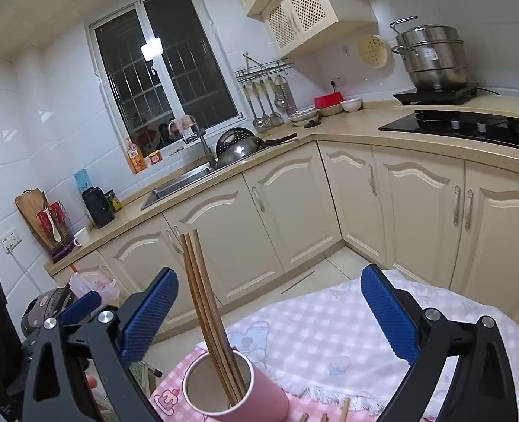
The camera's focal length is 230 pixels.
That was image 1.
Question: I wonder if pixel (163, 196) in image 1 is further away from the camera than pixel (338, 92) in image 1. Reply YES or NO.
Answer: NO

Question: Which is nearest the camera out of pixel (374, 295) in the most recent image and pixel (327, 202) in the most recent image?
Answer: pixel (374, 295) in the most recent image

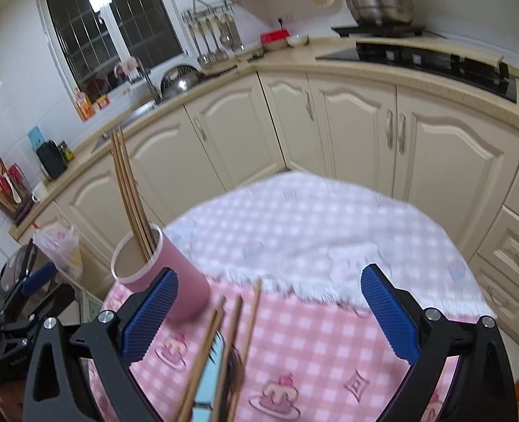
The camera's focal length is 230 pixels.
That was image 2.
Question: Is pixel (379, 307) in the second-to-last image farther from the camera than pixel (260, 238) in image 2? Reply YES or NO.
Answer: NO

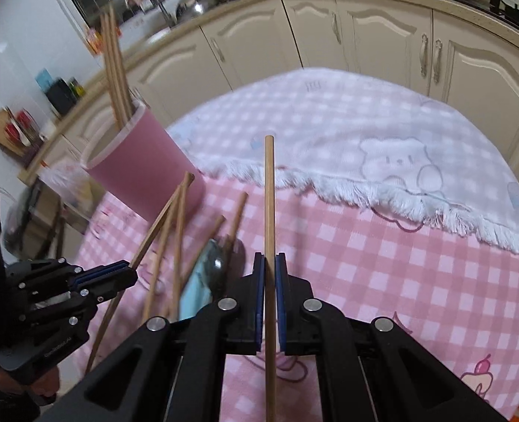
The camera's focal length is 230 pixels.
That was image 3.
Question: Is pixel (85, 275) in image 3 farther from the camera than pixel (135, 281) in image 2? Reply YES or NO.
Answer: NO

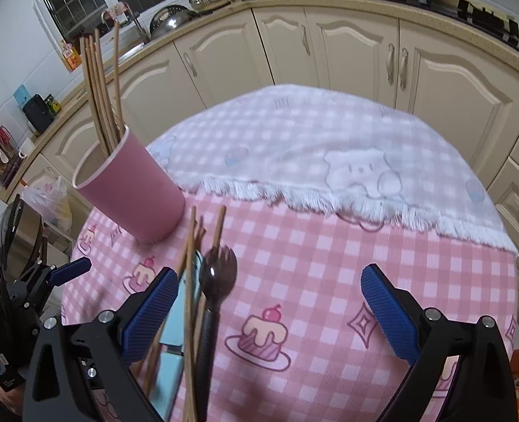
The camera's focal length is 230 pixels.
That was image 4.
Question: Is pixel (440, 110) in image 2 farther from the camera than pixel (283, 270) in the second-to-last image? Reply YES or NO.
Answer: YES

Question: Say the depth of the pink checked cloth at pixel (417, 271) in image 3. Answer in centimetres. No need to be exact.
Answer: about 13 centimetres

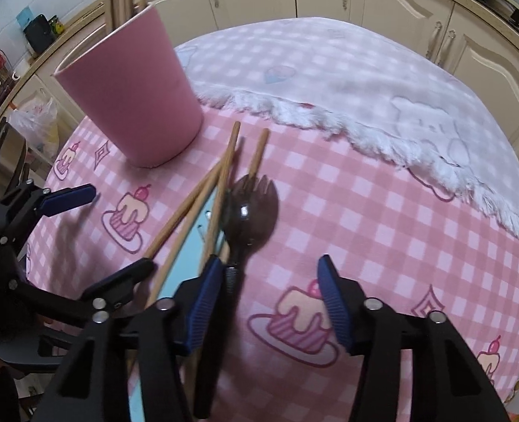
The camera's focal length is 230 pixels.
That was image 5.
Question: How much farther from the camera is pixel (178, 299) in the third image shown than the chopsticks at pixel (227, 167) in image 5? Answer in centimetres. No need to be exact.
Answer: 3 centimetres

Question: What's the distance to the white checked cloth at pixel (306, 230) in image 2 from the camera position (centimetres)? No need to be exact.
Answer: about 31 centimetres

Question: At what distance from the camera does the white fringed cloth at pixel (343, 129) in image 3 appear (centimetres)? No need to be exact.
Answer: about 21 centimetres

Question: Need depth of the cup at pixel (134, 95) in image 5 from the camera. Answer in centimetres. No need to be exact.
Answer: about 11 centimetres

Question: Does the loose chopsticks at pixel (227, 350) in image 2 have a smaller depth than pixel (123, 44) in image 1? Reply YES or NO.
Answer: YES

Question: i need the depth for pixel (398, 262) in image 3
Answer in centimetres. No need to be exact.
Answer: about 14 centimetres

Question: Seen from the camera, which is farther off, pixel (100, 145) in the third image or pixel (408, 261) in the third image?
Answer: pixel (100, 145) in the third image

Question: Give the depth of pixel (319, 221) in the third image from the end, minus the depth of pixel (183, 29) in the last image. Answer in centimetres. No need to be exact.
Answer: -58 centimetres

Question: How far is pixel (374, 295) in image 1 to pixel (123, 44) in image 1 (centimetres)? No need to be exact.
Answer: about 201 centimetres

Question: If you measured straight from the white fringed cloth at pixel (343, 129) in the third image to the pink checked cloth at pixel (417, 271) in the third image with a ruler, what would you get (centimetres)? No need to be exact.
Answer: about 15 centimetres

